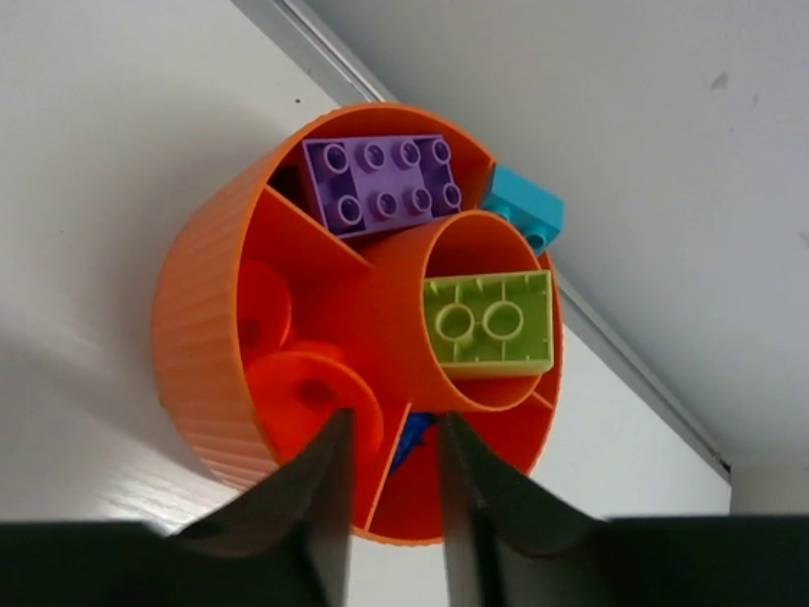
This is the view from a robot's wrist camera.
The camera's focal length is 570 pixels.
Question: Rejecting the object shown higher in the frame, which of the legos or the purple studded brick at <381, 183> would be chosen?
Answer: The legos

Question: Between saying the round bright-orange plastic dish at <193, 342> is on the photo's right and saying it is on the photo's left, which is the mistake, the first or the second?
Answer: The first

